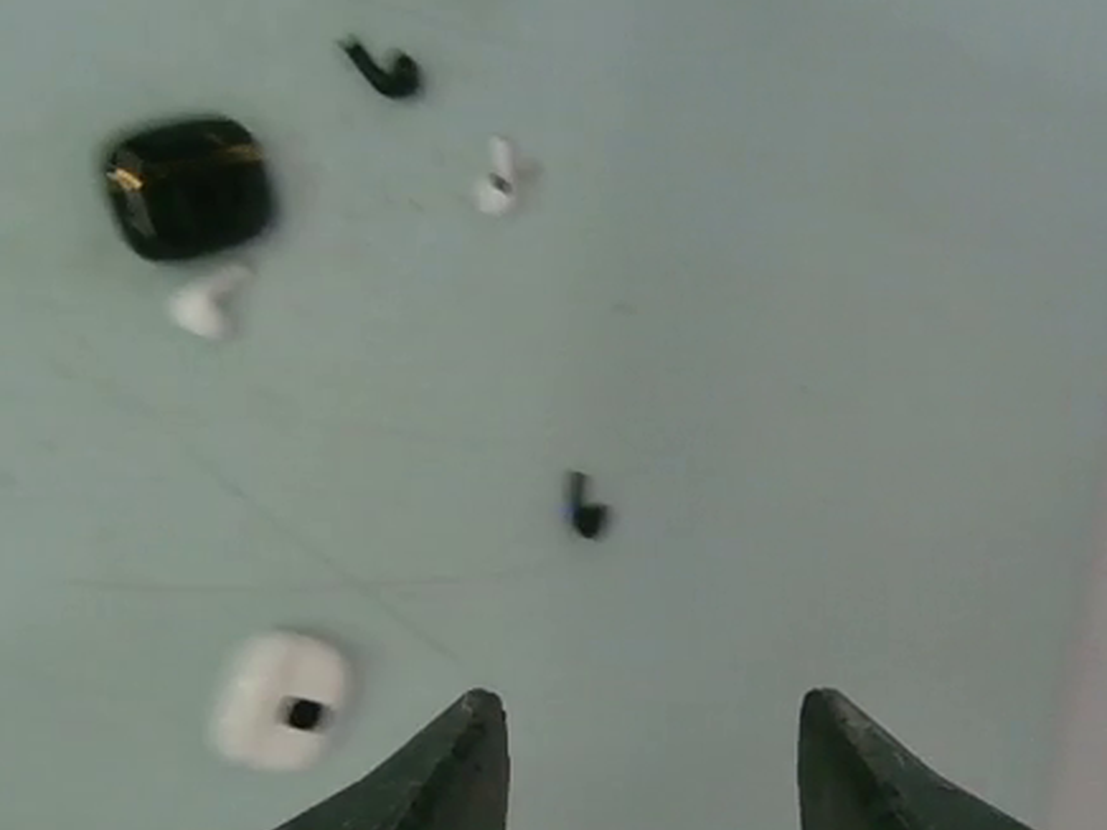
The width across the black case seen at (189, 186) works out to 51 millimetres.
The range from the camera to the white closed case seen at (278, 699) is 410 millimetres.
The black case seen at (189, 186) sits 358 millimetres from the camera.
